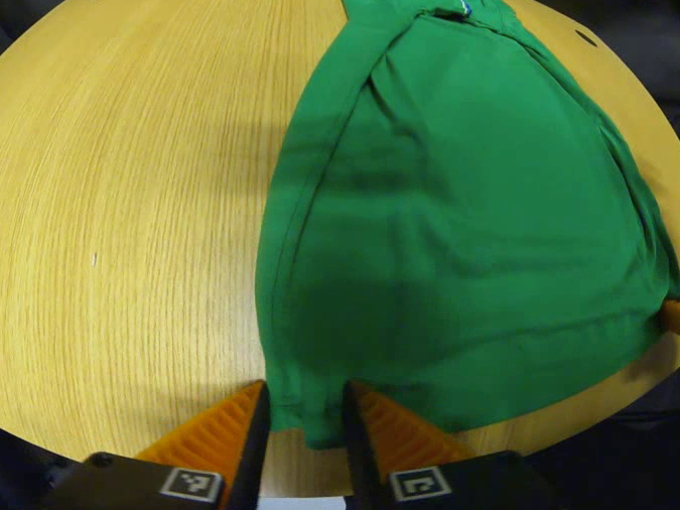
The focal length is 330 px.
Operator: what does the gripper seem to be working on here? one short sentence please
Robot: it seems to be folding or straightening out a piece of green fabric.
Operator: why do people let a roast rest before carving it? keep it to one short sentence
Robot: resting helps the meat hold onto its juices when it's cut.
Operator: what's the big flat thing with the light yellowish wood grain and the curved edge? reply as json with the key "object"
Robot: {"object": "table"}
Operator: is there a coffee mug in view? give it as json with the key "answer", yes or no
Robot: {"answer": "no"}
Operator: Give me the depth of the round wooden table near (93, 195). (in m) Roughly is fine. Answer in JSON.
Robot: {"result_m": 0.19}
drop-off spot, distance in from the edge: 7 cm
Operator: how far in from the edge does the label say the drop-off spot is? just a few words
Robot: 7 cm
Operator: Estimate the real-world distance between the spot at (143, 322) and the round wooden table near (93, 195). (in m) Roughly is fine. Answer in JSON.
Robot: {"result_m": 0.12}
